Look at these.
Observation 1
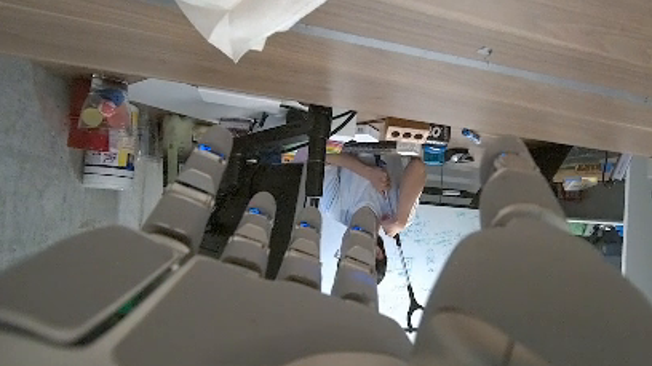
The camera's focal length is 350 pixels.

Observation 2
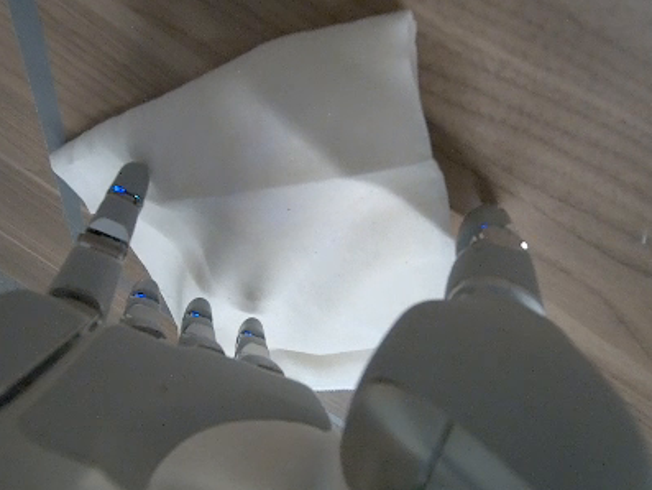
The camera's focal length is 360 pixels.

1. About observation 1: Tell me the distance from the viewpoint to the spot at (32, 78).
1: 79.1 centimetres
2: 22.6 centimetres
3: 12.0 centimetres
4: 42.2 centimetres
1
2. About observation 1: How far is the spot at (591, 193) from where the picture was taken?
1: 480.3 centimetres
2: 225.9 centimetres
2
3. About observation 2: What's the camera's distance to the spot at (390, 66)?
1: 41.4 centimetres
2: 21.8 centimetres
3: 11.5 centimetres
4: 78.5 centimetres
3
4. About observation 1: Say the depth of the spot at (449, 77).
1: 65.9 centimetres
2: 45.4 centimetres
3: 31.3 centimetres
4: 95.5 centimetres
2
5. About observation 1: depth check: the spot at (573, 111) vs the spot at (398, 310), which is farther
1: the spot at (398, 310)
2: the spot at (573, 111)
1
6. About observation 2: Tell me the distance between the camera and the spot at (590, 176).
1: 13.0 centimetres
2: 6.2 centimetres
1
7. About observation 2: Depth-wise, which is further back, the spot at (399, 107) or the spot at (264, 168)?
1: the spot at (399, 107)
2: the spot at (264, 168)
2
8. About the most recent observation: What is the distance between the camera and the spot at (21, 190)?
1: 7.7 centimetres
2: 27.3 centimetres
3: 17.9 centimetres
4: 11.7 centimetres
2
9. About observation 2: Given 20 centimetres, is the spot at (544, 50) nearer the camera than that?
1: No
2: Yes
2
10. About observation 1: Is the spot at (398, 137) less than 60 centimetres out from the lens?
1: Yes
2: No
2
